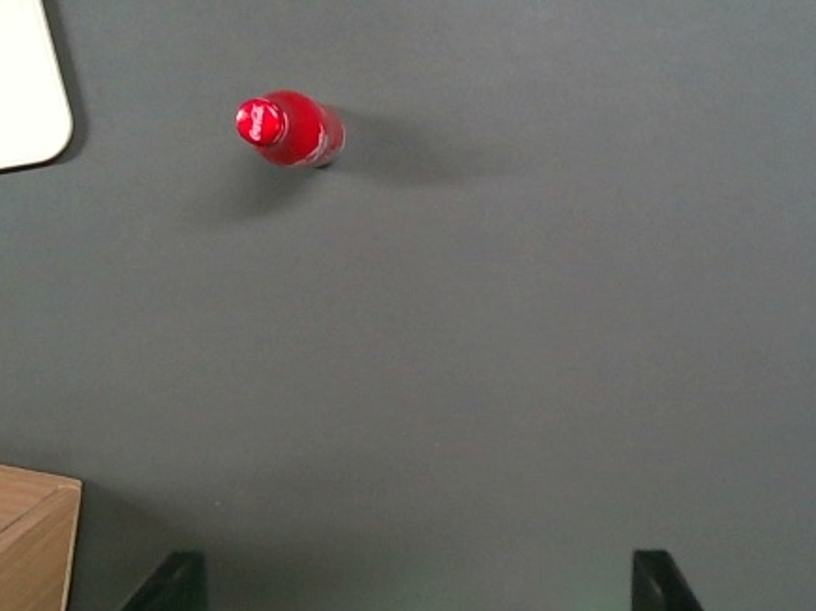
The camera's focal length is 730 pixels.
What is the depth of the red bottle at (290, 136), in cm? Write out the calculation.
Physical span ≈ 5.2 cm
Endpoints: (290, 90), (290, 165)
Apparent span = 165 − 90 = 75 px
Distance from the camera = focal length × physical span ÷ apparent span = 730 × 5.2 ÷ 75 = 50.6 cm
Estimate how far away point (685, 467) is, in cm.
68.3
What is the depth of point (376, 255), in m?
0.634
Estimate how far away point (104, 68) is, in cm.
59.3
